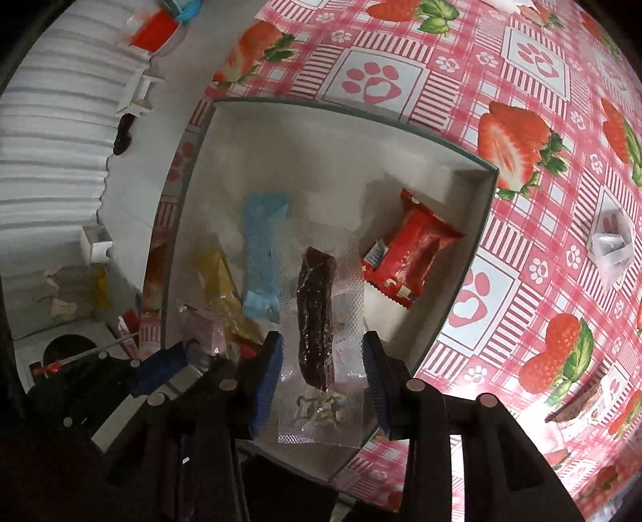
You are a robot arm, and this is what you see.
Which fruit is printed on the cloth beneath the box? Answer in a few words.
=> Red strawberries
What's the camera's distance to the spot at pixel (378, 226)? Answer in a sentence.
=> The distance between the camera and the spot at pixel (378, 226) comes out to 15.4 cm.
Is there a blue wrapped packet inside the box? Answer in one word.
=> Yes
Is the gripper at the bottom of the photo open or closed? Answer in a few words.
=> It is open
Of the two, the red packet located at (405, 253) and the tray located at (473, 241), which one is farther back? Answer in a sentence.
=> Of the pair the red packet located at (405, 253) and the tray located at (473, 241), the one farther out is the red packet.
